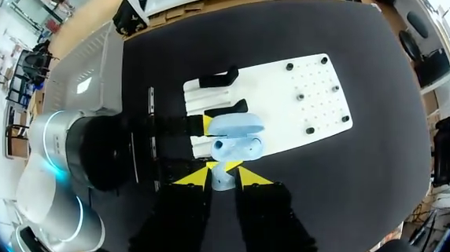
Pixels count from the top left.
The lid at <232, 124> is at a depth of 13.6cm.
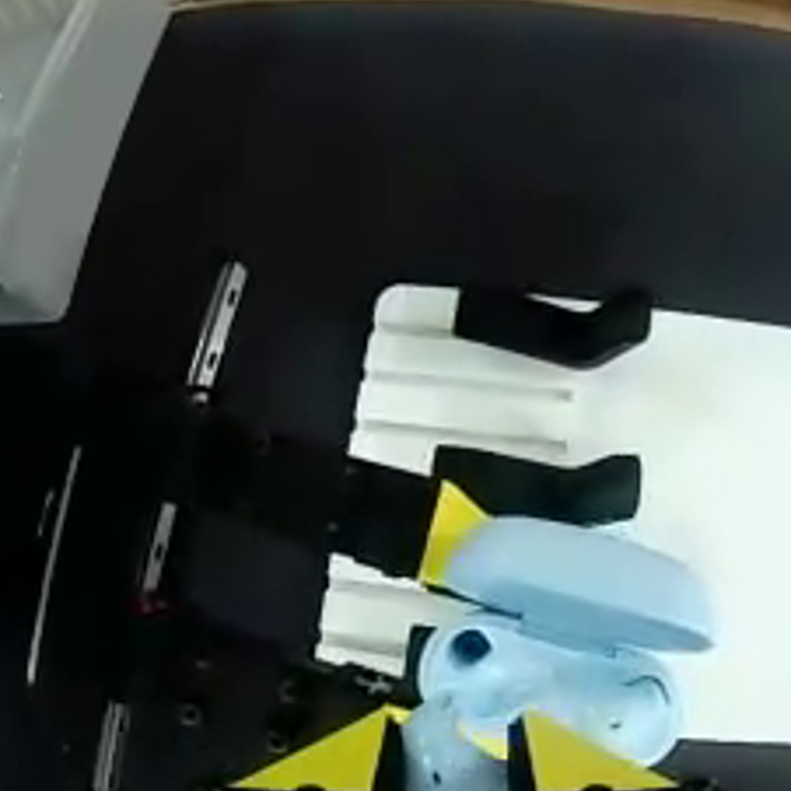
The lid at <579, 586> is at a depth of 12.0cm.
